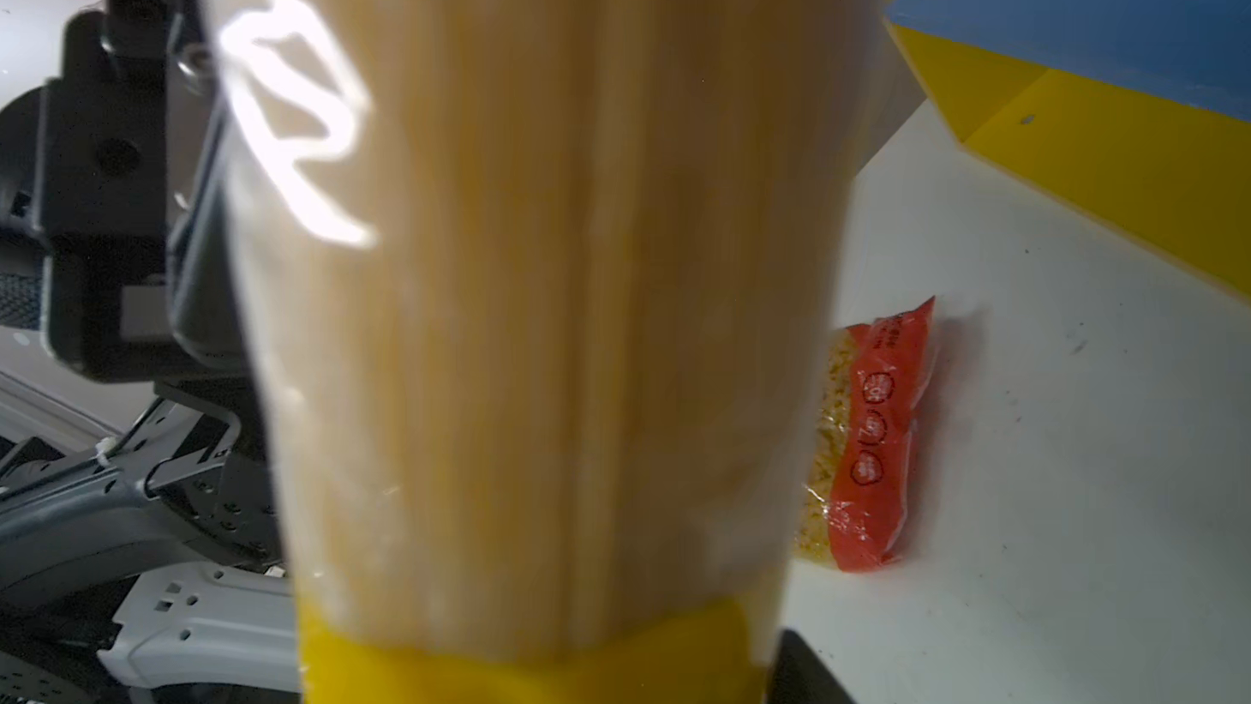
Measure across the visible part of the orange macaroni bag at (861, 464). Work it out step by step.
Actual span ≈ 15.7 cm
Edge pixels: (843, 569), (889, 316)
Apparent span = √((889 − 843)² + (569 − 316)²) = 257 px
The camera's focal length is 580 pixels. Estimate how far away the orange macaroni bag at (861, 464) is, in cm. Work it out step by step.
Distance = focal length × actual span ÷ apparent span = 580 × 15.7 ÷ 257 = 35.4 cm
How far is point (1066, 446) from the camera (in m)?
0.313
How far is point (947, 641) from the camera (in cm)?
30.4
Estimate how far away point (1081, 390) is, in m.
0.323
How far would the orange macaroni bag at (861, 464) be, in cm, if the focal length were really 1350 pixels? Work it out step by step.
Distance = focal length × actual span ÷ apparent span = 1350 × 15.7 ÷ 257 = 82.5 cm
